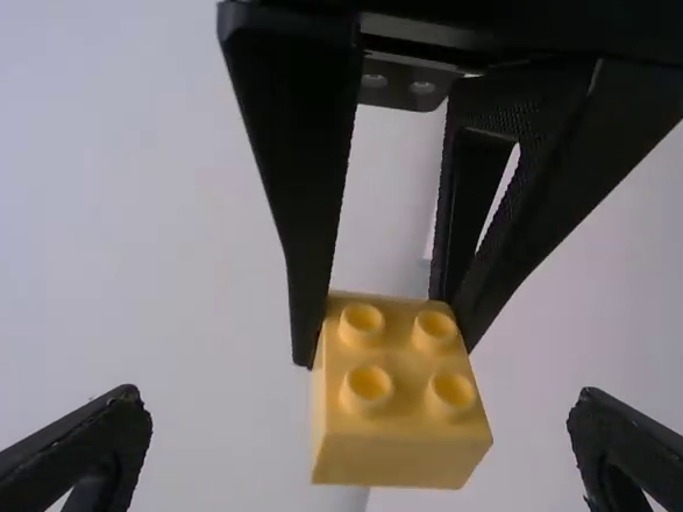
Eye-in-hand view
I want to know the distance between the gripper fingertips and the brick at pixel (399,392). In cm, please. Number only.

1.7

